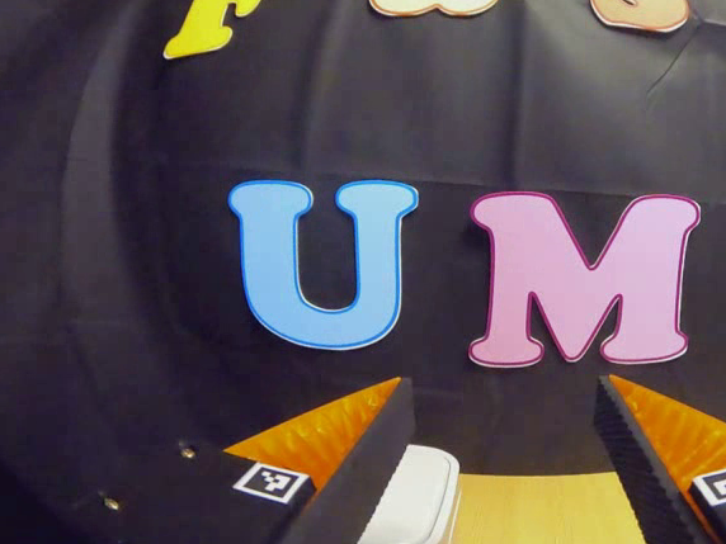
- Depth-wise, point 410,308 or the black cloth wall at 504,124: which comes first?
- The black cloth wall at 504,124.
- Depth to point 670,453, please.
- 7.3 centimetres.
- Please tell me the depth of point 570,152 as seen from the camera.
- 51.2 centimetres.
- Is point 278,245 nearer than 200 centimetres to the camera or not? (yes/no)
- Yes.
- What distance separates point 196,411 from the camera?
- 88.4 centimetres.
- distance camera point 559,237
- 53.6 centimetres.
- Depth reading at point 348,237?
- 65.0 centimetres.
